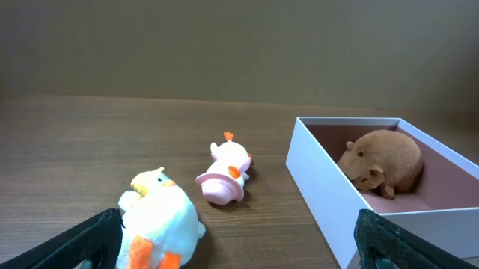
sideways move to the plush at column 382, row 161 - right by 0.196m
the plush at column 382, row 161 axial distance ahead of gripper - 0.214m
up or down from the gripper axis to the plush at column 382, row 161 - down
